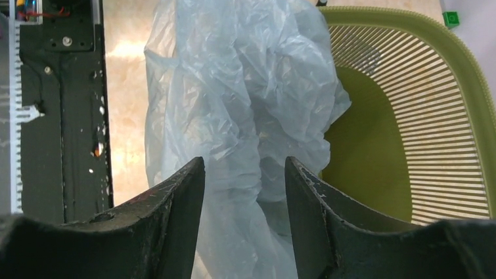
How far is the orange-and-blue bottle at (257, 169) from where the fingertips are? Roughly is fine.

Can't see any orange-and-blue bottle

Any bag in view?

Yes

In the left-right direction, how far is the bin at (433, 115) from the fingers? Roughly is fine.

Right by 19 cm

